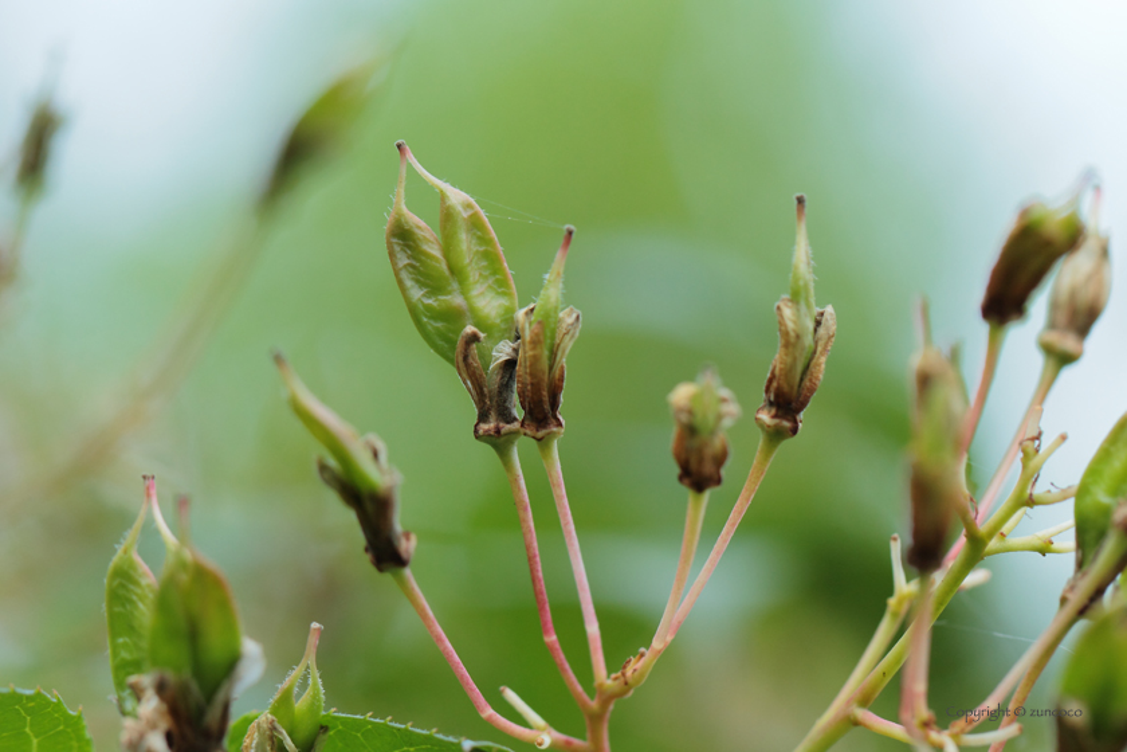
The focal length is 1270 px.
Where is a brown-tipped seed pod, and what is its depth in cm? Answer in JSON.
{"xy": [934, 454], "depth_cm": 5.5}
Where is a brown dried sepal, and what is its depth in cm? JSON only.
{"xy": [544, 372], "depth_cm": 7.0}
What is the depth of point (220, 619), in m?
0.058
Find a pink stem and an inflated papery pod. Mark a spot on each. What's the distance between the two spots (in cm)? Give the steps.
Pink stem: at (537, 571), depth ≈ 7.2 cm
Inflated papery pod: at (459, 294), depth ≈ 7.2 cm
Difference in the image plane ≈ 1.6 cm
Depth difference = 7.2 − 7.2 = 0.0 cm
Total distance = √(difference in the image plane² + depth difference²) = √(1.6² + 0.0²) = 1.6 cm
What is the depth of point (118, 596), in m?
0.069
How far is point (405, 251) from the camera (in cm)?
7.2
